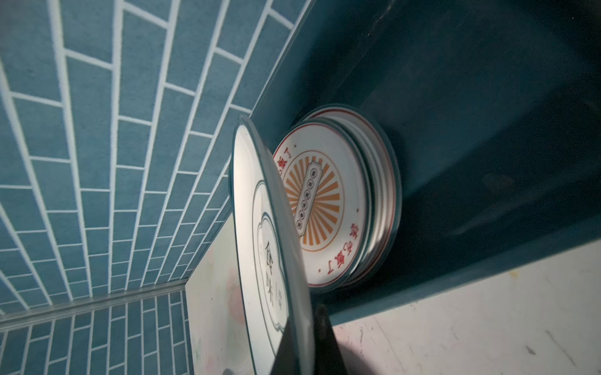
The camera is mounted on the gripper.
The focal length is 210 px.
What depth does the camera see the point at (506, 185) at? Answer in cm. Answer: 15.0cm
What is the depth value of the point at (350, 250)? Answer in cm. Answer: 20.2cm
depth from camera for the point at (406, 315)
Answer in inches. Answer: 7.9in
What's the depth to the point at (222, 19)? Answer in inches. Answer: 9.1in
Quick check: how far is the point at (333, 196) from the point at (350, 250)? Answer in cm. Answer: 5.5cm
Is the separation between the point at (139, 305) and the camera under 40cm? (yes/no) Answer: no
